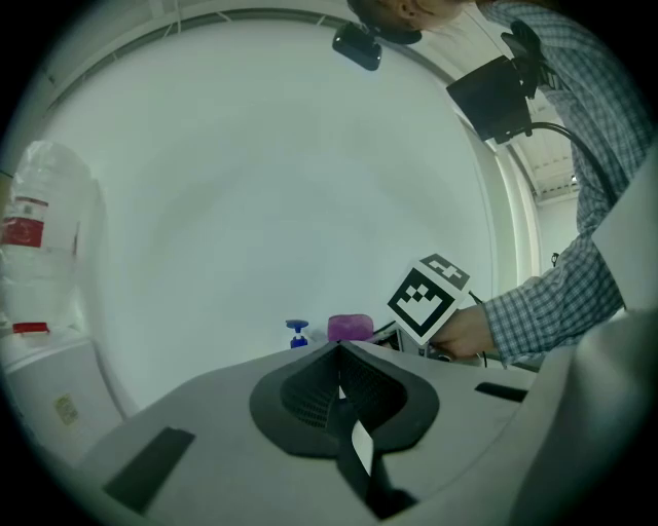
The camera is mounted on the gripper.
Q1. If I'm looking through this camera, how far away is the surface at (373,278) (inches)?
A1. About 13.7in.

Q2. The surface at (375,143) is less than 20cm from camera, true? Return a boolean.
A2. False

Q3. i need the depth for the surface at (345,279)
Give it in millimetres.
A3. About 327mm.

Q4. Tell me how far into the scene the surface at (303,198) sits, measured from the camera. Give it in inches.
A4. About 12.1in.

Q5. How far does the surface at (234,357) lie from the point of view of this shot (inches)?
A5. About 9.7in.

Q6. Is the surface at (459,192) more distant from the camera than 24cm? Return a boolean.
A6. True

